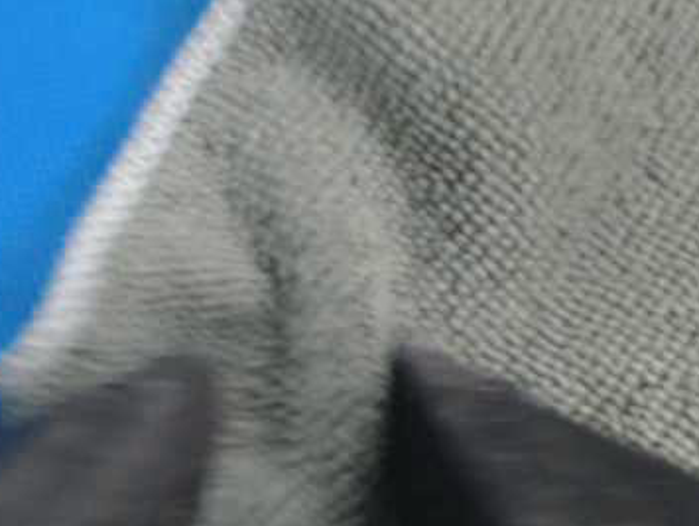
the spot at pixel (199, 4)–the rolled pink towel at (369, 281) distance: Not in the image.
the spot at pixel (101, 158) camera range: 0.166 meters.
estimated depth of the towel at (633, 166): 0.165 meters.
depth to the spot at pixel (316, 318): 0.151 meters.
